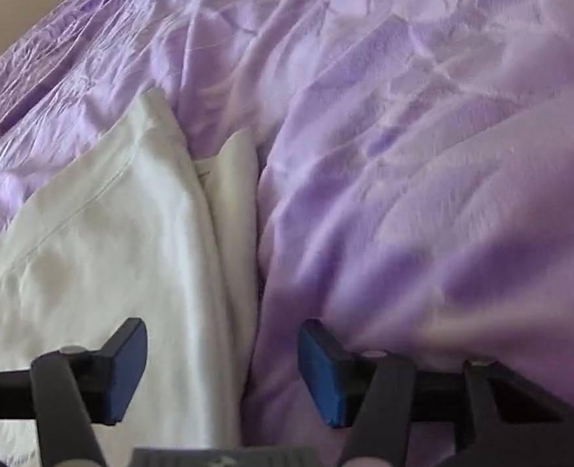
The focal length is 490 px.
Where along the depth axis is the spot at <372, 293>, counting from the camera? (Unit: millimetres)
131 millimetres
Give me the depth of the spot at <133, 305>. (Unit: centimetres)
23.8 centimetres
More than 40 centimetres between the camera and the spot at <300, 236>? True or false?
False
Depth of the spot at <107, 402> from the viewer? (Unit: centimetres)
9.1 centimetres
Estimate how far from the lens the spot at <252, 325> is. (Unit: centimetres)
17.7 centimetres
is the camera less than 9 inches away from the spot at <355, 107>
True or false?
True
